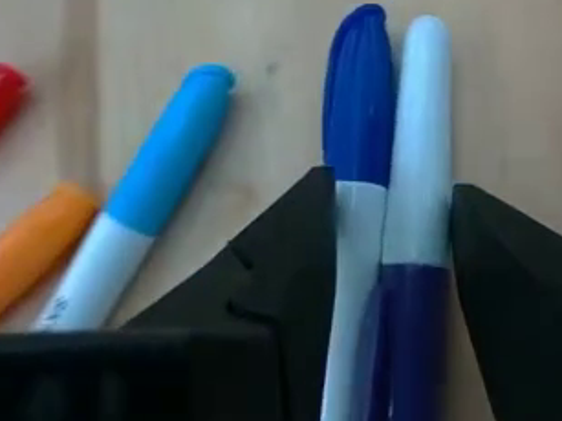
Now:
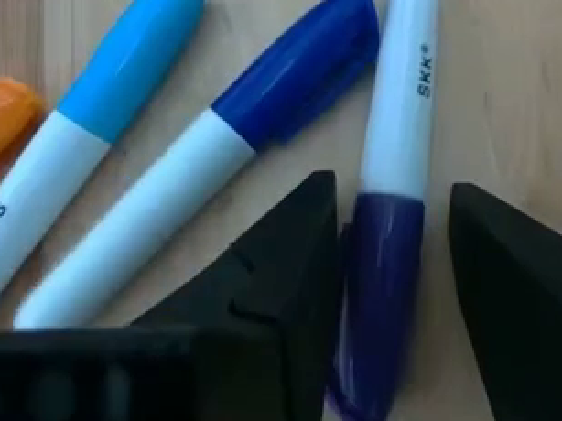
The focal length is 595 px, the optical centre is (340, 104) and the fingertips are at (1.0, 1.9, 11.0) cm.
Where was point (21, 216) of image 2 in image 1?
[80, 309]
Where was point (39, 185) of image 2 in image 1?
[93, 280]
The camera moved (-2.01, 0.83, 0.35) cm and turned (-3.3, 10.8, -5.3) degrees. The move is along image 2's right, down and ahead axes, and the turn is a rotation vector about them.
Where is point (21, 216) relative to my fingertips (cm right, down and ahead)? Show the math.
Match in image 1: (80, 309)
Lens distortion: small
With the camera's turn undone = (80, 309) rotated by (3.3, -10.8, 5.3) degrees = (-80, 259)
Shift in x = -80 - 21 = -101 px
Pixels from centre = -80 - 340 = -420 px
Depth = (focal length * move right - pixels from centre * move ahead) / shift = (595 * (-2.01) - (-420) * 0.35) / (-101) = (-1195.95 - (-147)) / (-101) = -1048.95 / (-101) = 10.4 cm
Right of the camera = (x - centre x) * depth / focal length = (21 - 340) * 10.4 / 595 = -5.6 cm
Down from the camera = (y - centre y) * depth / focal length = (216 - 104) * 10.4 / 595 = 2.0 cm
From the fingertips = (right, down, depth) - fingertips = (-5.6, 2.0, 10.4) - (1.0, 1.9, 11.0) = (-6.6, 0.1, -0.6) cm
Between the fingers? no
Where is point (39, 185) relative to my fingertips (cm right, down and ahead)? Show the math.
Match in image 1: (93, 280)
Lens distortion: small
With the camera's turn undone = (93, 280) rotated by (3.3, -10.8, 5.3) degrees = (-62, 229)
Shift in x = -62 - 39 = -101 px
Pixels from centre = -62 - 340 = -402 px
Depth = (focal length * move right - pixels from centre * move ahead) / shift = (595 * (-2.01) - (-402) * 0.35) / (-101) = (-1195.95 - (-140.7)) / (-101) = -1055.25 / (-101) = 10.4 cm
Right of the camera = (x - centre x) * depth / focal length = (39 - 340) * 10.4 / 595 = -5.3 cm
Down from the camera = (y - centre y) * depth / focal length = (185 - 104) * 10.4 / 595 = 1.4 cm
From the fingertips = (right, down, depth) - fingertips = (-5.3, 1.4, 10.4) - (1.0, 1.9, 11.0) = (-6.3, -0.5, -0.6) cm
Between the fingers? no
